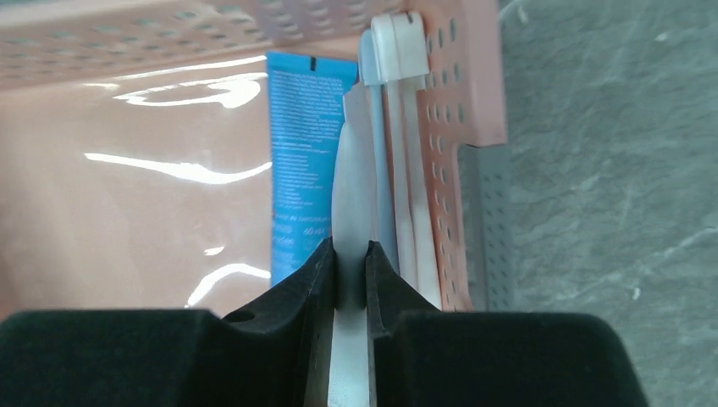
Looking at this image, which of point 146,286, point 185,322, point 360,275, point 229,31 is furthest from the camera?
point 146,286

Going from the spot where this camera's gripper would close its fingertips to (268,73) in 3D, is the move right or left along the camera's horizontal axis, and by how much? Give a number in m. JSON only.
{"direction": "left", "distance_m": 0.043}

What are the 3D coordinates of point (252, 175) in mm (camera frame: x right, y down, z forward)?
(-65, -15, 211)

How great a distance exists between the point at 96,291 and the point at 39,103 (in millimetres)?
114

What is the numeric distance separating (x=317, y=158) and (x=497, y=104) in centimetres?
9.5

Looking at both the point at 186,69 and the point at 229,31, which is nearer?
the point at 229,31

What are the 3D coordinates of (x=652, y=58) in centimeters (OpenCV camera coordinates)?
(15.8, -7.9, 20.0)

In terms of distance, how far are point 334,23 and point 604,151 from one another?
0.554 feet

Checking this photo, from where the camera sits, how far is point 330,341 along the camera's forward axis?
11.6 centimetres

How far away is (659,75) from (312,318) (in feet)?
0.767

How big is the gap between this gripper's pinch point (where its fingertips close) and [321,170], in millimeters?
55

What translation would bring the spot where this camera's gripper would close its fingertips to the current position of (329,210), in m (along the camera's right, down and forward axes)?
(-0.013, -0.014, 0.045)

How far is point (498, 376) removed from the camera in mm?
30

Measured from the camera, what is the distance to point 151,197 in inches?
8.40

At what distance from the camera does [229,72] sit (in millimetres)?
196

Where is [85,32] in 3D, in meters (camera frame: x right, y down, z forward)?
(-0.102, -0.062, 0.133)

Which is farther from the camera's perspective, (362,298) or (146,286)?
(146,286)

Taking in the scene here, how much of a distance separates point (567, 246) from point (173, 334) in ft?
0.790

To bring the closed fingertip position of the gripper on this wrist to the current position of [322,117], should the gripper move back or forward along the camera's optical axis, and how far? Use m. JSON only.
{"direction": "forward", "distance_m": 0.038}

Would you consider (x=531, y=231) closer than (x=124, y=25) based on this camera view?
No

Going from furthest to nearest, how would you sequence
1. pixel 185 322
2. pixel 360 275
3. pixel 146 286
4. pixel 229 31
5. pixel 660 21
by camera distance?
pixel 146 286, pixel 660 21, pixel 229 31, pixel 360 275, pixel 185 322

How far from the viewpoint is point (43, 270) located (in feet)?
0.732

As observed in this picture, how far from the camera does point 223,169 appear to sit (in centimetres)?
21.0

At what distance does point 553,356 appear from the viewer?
0.101ft

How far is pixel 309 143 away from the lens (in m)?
0.187

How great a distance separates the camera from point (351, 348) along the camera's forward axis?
125 millimetres

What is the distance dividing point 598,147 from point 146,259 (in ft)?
0.909
